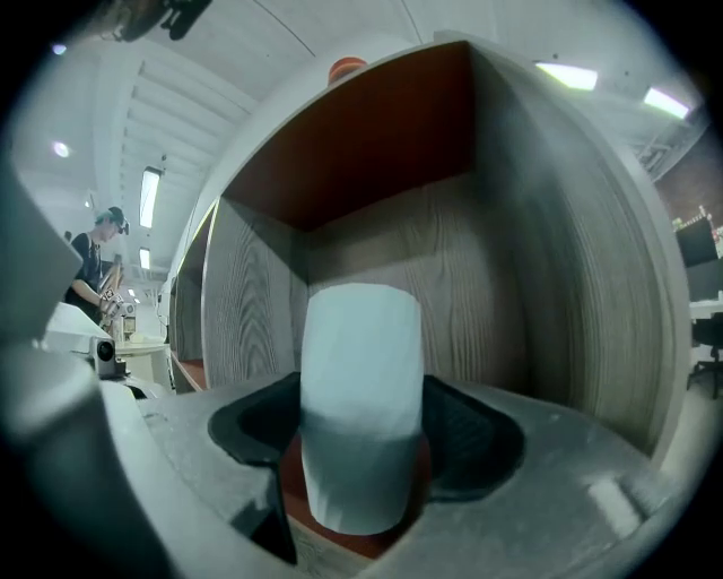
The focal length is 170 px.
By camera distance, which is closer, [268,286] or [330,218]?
[268,286]

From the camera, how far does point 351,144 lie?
11.5 centimetres

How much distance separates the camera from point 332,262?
21.4 centimetres

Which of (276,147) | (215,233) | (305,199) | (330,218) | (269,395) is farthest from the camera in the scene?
(330,218)

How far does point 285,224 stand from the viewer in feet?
0.70

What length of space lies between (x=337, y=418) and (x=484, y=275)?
0.501 ft

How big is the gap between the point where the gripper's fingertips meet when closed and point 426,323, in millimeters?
84

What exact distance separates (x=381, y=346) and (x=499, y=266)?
13.2 centimetres

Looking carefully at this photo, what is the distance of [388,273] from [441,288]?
2.20 inches

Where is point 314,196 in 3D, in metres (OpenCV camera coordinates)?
(-0.053, -0.103, 0.172)

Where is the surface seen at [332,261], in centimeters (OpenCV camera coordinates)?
(-3.7, -3.4, 21.4)

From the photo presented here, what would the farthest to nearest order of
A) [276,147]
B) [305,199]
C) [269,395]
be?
[305,199]
[276,147]
[269,395]

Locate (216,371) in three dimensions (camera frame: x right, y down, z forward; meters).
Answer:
(-0.126, 0.072, 0.112)

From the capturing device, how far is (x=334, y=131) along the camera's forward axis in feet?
0.34

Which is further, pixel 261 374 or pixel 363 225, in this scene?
pixel 363 225

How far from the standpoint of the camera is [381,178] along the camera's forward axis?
156 mm

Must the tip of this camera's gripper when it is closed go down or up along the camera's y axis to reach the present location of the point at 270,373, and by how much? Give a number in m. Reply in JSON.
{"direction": "down", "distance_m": 0.038}

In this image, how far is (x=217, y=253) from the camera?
0.435 ft

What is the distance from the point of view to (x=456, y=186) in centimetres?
14.8

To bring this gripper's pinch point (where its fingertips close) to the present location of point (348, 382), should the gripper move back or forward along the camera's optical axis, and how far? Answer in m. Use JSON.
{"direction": "back", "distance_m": 0.043}

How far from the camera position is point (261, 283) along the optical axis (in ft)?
0.57

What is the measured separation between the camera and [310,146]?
0.368 ft

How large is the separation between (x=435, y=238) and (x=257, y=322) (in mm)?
201

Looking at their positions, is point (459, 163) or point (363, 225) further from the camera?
point (363, 225)

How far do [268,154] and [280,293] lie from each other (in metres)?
0.15

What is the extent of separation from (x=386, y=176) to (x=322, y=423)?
20.2 centimetres

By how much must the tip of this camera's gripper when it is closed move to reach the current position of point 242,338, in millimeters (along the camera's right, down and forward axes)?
(-109, -5, 35)
